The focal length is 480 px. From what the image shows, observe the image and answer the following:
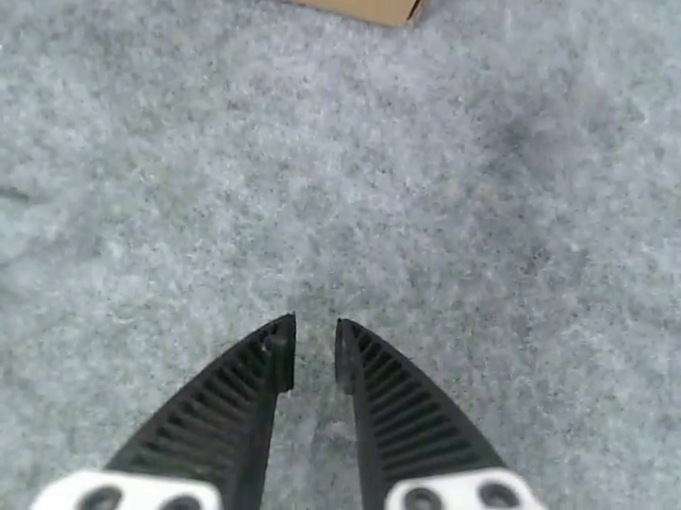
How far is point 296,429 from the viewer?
0.169 metres

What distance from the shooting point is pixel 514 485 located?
7.7 centimetres

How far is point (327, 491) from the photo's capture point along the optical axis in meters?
0.168

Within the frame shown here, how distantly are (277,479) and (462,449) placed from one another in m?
0.099

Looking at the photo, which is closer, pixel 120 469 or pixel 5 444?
pixel 120 469

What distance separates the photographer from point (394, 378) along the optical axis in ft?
0.361

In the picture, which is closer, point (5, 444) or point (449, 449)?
point (449, 449)

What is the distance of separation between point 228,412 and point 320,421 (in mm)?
80

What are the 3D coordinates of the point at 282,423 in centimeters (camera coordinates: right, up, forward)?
(-2.4, -5.9, 16.8)

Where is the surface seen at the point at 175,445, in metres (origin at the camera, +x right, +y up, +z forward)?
(-0.031, -0.034, 0.086)

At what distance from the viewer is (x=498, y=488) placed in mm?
77

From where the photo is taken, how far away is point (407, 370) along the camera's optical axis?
0.366 ft

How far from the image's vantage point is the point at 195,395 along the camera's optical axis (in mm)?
99

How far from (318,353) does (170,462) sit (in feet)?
0.302

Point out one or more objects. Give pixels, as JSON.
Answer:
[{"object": "box", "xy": [362, 10]}]

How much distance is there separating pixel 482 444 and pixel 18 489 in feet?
0.514

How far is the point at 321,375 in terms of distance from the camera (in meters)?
0.172
